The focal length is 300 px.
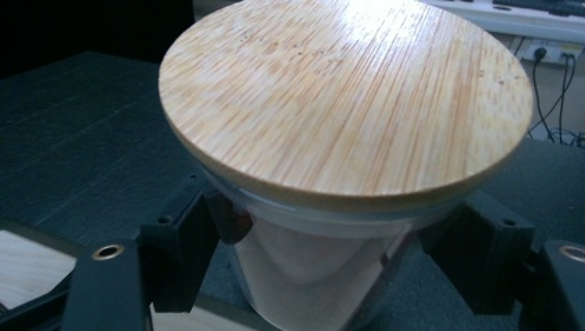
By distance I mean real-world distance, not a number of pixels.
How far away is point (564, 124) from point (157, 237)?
2011 millimetres

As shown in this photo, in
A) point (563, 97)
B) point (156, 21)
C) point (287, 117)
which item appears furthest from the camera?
point (563, 97)

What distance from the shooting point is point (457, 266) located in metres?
0.08

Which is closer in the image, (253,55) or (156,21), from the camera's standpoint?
(253,55)

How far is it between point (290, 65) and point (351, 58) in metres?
0.01

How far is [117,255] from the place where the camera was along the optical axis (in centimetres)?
6.5

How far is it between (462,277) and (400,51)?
62mm

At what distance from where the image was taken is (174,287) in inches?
2.95

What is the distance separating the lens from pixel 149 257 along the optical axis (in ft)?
0.24

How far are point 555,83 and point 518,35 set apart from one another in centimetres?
30.5

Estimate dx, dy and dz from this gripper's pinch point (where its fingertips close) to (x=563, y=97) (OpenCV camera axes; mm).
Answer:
(1298, -334, 1321)

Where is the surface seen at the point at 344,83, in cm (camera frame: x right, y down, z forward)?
(1.1, -1.7, 6.2)

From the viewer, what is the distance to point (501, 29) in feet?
4.47

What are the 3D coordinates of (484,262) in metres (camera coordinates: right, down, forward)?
(0.047, 0.024, 0.073)

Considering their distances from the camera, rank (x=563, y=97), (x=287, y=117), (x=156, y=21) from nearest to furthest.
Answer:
(x=287, y=117) < (x=156, y=21) < (x=563, y=97)

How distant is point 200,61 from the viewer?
67 millimetres

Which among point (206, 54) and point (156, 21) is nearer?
point (206, 54)

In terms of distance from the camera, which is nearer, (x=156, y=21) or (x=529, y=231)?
(x=529, y=231)

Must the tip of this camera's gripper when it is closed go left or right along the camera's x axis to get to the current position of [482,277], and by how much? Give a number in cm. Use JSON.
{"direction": "right", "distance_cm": 3.8}

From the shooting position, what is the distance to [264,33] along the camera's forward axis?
7.6cm

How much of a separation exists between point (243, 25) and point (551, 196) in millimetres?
273

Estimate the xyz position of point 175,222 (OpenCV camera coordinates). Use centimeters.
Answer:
(-2.8, 1.4, 7.2)

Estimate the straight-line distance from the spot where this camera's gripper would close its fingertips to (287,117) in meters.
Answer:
0.06

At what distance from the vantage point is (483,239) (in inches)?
2.87

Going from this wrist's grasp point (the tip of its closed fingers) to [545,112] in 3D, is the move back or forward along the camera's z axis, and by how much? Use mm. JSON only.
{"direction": "forward", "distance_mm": 1382}

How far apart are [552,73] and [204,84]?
73.54 inches

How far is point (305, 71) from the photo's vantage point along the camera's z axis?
0.07 metres
